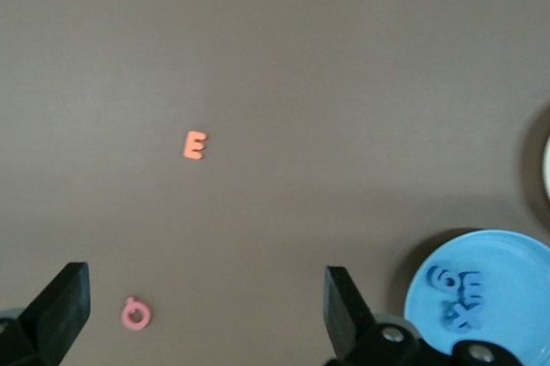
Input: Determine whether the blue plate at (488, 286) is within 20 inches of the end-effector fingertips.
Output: yes
